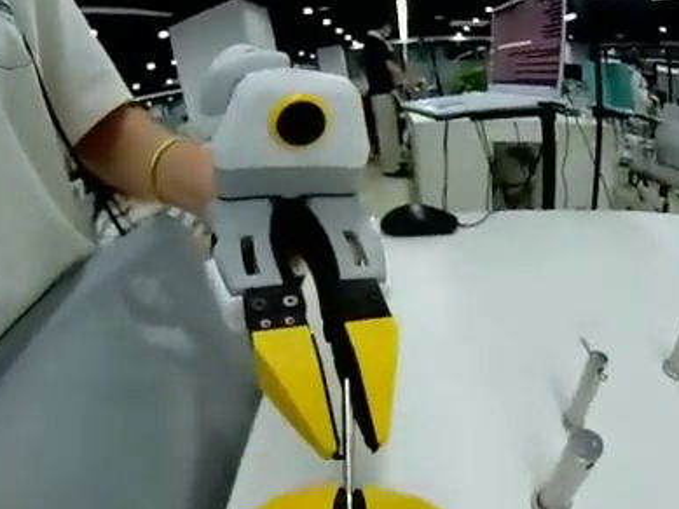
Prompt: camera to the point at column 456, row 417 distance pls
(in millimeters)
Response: It's 225 mm away.

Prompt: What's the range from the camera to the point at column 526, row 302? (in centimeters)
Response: Maybe 32.9 cm.

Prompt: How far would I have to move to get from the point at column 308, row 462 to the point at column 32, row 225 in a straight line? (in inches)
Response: About 9.7 in.

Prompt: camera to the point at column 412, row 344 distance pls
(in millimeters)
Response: Looks like 304 mm.

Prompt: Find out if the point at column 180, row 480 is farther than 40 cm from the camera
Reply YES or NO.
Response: NO.

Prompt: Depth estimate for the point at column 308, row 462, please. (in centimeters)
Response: Maybe 21.2 cm.

